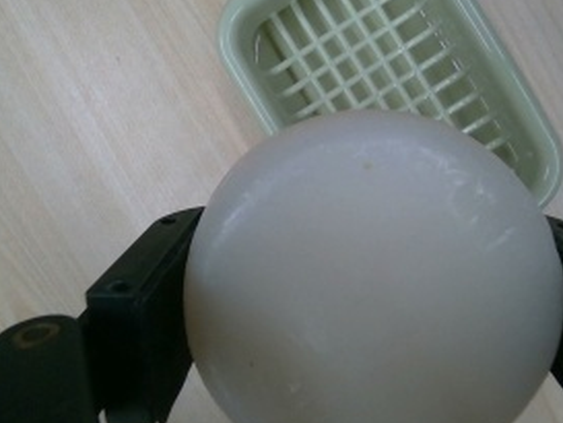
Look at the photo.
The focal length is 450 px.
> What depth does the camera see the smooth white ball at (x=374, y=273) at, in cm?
Around 7.0 cm.
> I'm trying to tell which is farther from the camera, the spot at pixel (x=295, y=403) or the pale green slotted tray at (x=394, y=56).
The pale green slotted tray at (x=394, y=56) is the more distant one.
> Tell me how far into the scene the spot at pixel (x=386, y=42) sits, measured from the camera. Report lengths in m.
That's 0.165 m.
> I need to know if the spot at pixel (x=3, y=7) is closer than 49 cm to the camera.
yes
